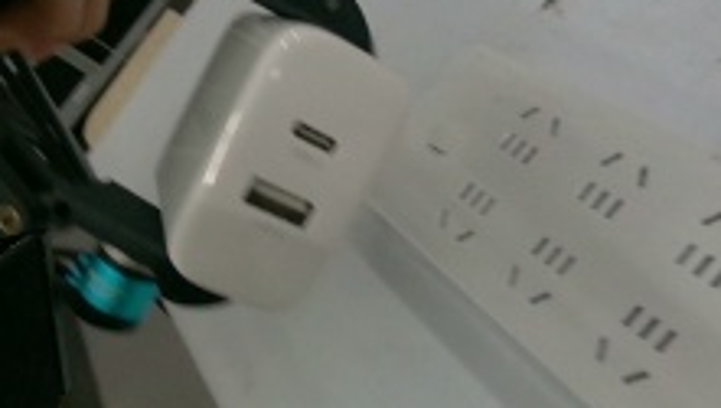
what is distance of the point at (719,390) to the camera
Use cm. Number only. 20.4
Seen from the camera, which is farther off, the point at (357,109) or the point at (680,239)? point at (680,239)
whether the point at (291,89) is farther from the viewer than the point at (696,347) No.
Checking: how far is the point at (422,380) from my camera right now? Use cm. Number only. 29.4
